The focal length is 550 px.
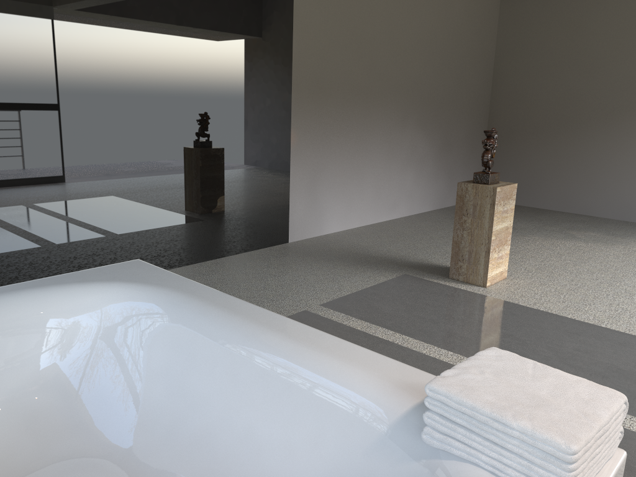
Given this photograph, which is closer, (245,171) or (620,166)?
(245,171)

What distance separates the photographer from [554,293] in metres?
3.72

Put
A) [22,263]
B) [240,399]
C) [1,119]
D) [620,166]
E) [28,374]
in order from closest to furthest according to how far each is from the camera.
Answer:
1. [240,399]
2. [28,374]
3. [1,119]
4. [22,263]
5. [620,166]

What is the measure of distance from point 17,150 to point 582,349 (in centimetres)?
324

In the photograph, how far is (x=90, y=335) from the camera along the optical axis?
2.01 metres

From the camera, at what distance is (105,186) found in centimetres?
349

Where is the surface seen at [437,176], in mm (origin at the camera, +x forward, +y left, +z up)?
(6534, -1418, 668)

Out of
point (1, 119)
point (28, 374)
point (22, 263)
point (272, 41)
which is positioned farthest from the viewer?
point (272, 41)

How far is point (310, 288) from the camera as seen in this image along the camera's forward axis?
12.0 feet

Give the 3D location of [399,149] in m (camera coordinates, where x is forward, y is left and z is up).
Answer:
(5.85, -0.87, 0.89)

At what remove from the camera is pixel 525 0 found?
6.71m

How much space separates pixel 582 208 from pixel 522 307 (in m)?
3.79

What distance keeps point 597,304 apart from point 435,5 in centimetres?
374

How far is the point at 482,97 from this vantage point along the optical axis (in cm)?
701

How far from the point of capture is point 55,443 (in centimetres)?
185

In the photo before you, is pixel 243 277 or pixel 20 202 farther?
pixel 243 277

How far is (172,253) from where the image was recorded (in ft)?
13.0

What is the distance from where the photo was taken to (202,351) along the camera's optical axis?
71.3 inches

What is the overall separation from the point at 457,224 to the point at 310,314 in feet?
4.35

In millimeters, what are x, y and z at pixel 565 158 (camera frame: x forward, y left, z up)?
(6666, -2995, 899)

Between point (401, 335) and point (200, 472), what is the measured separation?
1.54 metres

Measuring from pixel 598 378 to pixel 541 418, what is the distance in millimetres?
1780

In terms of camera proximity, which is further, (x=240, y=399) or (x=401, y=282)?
(x=401, y=282)
